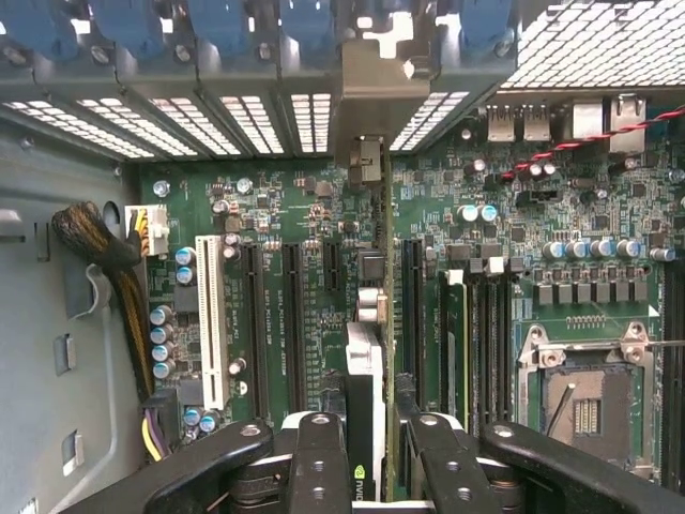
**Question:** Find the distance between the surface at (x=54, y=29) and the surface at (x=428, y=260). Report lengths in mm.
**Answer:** The estimated distance from the surface at (x=428, y=260) to the surface at (x=54, y=29) is 176 millimeters.

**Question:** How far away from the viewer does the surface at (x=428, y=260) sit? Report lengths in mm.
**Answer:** Relative to the camera, the surface at (x=428, y=260) sits at a depth of 221 millimeters.

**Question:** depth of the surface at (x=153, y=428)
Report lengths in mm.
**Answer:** Along the camera's viewing axis, the surface at (x=153, y=428) is 191 millimeters out.

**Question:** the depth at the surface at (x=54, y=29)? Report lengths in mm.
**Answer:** In this image, the depth of the surface at (x=54, y=29) is roughly 93 millimeters.

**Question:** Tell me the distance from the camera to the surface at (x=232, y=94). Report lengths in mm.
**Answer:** In this image, the depth of the surface at (x=232, y=94) is roughly 118 millimeters.

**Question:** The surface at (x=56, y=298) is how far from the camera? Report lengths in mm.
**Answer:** Along the camera's viewing axis, the surface at (x=56, y=298) is 155 millimeters out.

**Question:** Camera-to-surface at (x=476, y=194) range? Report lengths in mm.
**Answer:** The distance from the camera to the surface at (x=476, y=194) is 220 millimeters.

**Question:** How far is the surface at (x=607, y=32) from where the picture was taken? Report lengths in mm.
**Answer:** The surface at (x=607, y=32) has a depth from the camera of 133 millimeters.

